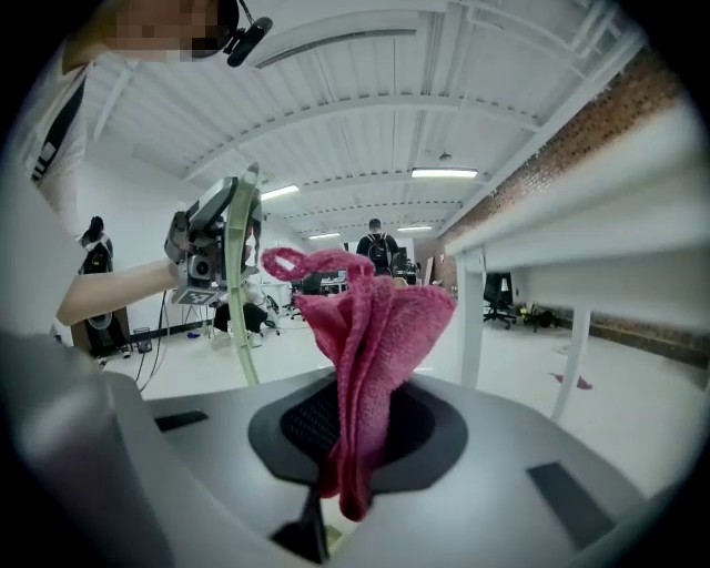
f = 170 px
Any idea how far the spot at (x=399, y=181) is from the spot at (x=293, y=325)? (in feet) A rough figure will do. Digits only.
11
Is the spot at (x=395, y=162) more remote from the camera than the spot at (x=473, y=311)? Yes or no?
yes
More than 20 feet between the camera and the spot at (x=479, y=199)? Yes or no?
no
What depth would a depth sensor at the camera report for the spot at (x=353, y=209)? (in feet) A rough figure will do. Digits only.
15
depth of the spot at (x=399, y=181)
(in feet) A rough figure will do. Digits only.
10
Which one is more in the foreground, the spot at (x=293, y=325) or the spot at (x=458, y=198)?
spot at (x=293, y=325)
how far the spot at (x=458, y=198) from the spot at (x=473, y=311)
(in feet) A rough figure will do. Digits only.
16
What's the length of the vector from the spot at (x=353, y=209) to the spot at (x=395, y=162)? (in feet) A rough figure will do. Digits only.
7
